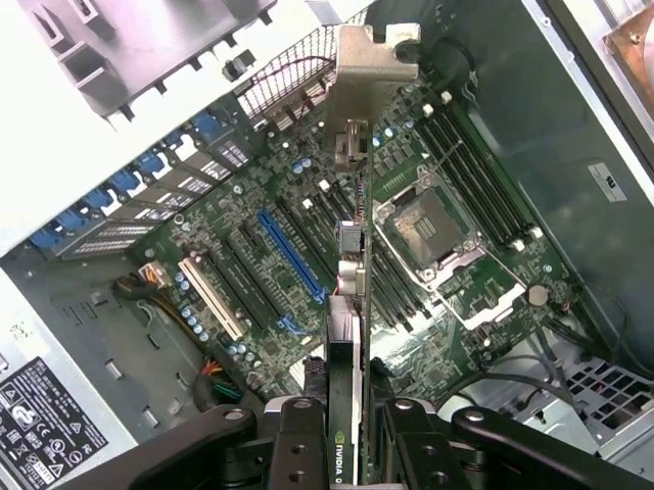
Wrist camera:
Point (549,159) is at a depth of 30.5 cm.
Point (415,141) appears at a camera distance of 36.9 cm.
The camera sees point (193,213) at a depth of 36.9 cm.
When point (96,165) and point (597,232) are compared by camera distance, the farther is point (597,232).
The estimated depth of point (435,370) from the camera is 38.0 cm.
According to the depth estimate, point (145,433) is 24.1 cm from the camera.
